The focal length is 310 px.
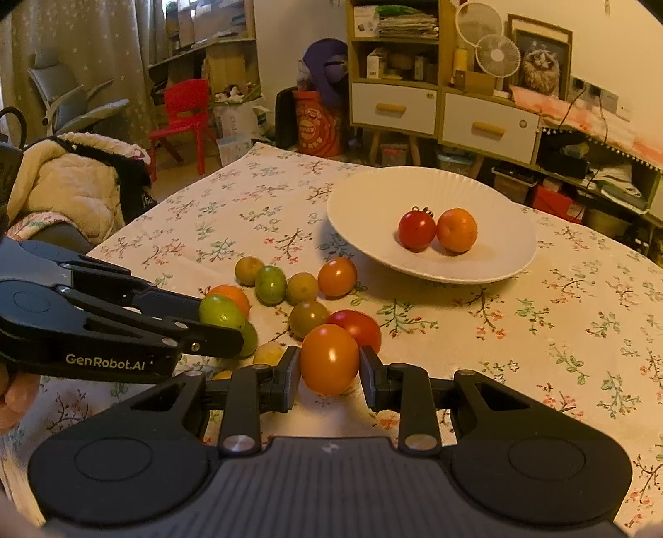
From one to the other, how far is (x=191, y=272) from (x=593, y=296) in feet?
1.362

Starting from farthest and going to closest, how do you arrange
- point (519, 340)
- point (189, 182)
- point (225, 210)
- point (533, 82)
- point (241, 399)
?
point (189, 182) > point (533, 82) > point (225, 210) > point (519, 340) > point (241, 399)

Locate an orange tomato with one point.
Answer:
(330, 352)

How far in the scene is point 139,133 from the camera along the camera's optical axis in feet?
5.725

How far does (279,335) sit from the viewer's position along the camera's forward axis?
0.231 m

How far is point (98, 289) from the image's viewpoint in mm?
145

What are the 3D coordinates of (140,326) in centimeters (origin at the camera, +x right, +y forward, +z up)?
(-7.9, 11.1, -1.8)

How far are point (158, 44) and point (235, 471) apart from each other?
109.12 inches

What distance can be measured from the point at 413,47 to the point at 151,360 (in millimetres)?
1388

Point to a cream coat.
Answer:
(71,186)

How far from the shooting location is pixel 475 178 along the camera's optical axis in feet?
3.573

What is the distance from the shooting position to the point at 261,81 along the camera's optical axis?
1563 millimetres

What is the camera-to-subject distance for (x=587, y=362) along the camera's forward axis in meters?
0.176

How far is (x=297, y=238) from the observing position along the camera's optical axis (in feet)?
1.066

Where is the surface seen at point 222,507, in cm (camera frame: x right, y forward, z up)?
(-1.7, 3.8, -3.7)

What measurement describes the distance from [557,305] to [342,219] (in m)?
0.219

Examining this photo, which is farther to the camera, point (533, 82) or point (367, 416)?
point (533, 82)

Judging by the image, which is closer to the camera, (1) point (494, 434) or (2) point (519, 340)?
(1) point (494, 434)

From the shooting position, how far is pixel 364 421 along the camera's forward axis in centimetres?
17.3
